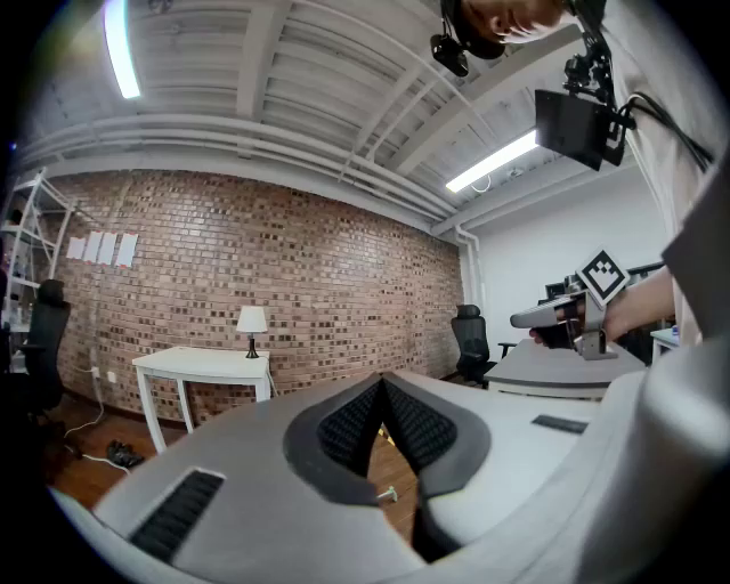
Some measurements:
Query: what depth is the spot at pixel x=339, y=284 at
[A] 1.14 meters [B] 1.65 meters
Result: B
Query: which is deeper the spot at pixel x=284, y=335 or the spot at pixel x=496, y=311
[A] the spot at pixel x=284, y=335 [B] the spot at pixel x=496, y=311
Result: B
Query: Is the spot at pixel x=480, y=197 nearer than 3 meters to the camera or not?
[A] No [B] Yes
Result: B
